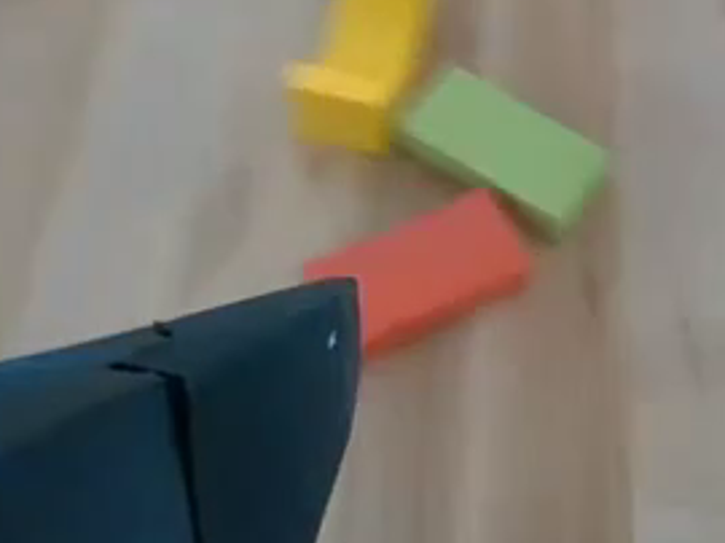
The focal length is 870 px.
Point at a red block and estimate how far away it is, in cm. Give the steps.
Pixel: (417, 270)
Endpoints: (401, 223), (445, 324)
Size in pixels = sqrt((445 - 401)**2 + (324 - 223)**2) = 110 px
Physical size ~ 3.1 cm
Depth = focal length * physical size / size in pixels = 870 * 3.1 / 110 = 24.5 cm
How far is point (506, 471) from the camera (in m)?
0.233
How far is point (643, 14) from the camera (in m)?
0.317
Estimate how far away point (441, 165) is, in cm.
27.1
